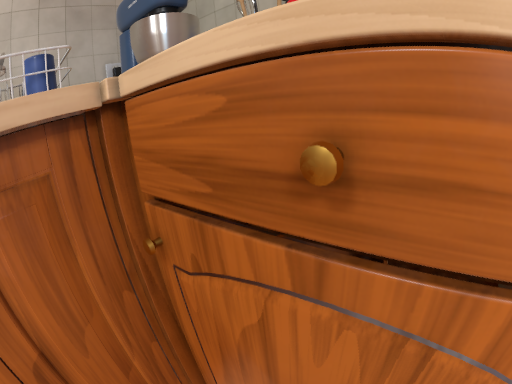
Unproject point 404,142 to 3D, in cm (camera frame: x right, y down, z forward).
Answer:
(8.9, -3.0, 14.1)

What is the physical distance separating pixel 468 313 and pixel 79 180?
0.51 metres

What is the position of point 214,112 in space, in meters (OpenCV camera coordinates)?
(-0.038, -0.072, 0.232)

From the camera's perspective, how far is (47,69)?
393 mm

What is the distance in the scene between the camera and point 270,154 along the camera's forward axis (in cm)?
20.9

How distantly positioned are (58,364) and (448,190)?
636mm

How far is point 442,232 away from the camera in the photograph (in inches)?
5.52

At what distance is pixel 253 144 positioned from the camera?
216 mm

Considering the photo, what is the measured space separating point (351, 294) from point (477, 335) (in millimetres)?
117

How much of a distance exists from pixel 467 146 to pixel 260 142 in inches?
5.93

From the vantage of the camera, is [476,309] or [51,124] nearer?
[476,309]

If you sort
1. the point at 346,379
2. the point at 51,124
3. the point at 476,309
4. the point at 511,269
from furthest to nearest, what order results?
the point at 51,124 → the point at 346,379 → the point at 476,309 → the point at 511,269

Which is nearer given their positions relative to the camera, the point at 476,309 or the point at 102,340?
the point at 476,309

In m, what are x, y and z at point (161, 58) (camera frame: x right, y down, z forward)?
(-0.103, -0.146, 0.253)

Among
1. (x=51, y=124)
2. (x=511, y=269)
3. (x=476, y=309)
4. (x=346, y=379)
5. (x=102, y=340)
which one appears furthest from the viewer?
(x=102, y=340)

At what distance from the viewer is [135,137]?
0.34 meters

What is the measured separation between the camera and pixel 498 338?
12.1 centimetres

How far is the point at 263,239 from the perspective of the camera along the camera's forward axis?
0.823 feet

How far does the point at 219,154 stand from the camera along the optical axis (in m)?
0.25

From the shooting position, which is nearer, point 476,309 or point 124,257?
point 476,309

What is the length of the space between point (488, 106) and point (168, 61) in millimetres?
279

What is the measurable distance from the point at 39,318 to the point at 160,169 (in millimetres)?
353

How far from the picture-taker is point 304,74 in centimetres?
16.7
